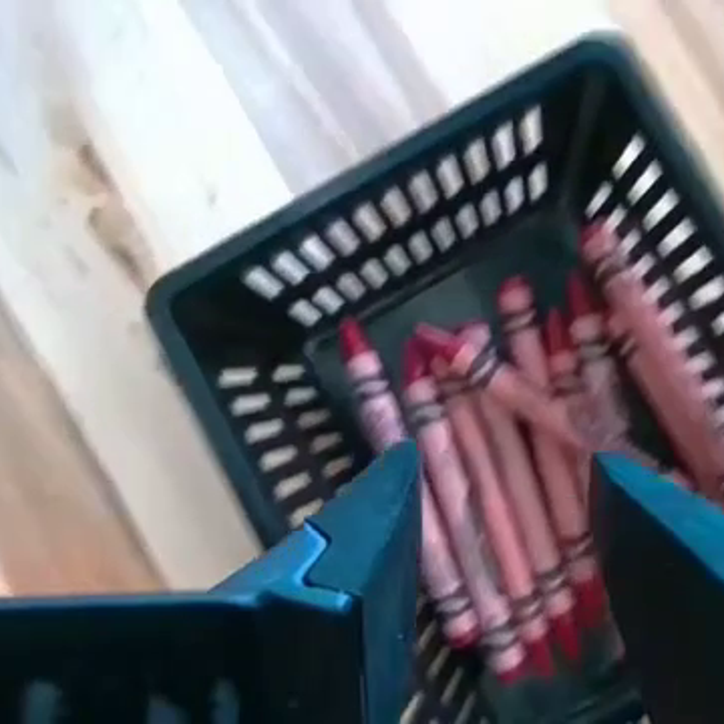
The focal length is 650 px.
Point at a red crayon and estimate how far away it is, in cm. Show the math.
Position in the image: (503, 652)
Edges: (404, 350), (514, 680)
Size in the image = √((514 − 404)² + (680 − 350)²) = 348 px
Real size ≈ 8.9 cm
Depth = focal length × real size ÷ size in the image = 650 × 8.9 ÷ 348 = 16.6 cm
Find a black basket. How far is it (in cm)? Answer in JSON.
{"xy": [459, 212], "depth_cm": 16.0}
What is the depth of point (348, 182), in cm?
13.2
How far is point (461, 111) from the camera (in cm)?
13.2
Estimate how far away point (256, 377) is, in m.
0.153
